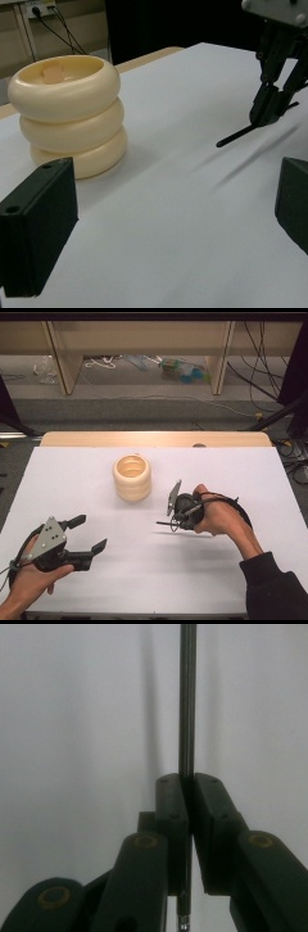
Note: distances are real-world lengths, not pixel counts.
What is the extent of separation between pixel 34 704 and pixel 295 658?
13.0cm

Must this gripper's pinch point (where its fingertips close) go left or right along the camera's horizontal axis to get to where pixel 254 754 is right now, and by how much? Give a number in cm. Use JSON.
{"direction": "right", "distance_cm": 4.0}

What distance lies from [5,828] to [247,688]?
13.4 cm

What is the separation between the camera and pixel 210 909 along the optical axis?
0.460ft

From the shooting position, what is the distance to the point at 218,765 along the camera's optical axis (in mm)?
139

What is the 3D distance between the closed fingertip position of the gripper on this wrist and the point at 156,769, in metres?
0.029

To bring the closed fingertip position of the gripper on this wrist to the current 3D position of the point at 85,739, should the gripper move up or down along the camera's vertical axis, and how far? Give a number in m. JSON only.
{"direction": "up", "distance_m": 0.027}

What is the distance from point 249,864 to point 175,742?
84mm

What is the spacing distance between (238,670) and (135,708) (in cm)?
5.4

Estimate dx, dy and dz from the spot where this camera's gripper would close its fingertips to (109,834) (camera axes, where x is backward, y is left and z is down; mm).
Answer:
(-23, 33, 19)

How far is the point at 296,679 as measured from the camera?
0.462 ft

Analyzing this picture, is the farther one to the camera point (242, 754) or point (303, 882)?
point (242, 754)

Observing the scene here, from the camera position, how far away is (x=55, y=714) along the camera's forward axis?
12.8 centimetres

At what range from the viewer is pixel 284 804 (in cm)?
14.5

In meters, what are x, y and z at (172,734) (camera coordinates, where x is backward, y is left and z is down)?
(-0.135, -0.009, -0.021)

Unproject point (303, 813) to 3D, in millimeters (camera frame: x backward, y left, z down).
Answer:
(-147, -80, 19)

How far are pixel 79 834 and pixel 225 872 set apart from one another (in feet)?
0.263

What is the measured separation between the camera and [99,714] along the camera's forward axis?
130mm

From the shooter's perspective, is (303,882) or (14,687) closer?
(303,882)

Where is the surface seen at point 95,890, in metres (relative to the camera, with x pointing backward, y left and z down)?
(-0.063, 0.013, 0.025)

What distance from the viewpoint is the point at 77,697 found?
128mm

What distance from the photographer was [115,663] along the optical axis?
0.424 ft

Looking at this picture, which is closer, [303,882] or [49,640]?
[303,882]

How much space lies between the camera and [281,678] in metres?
0.140

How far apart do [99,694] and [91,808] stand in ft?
0.174
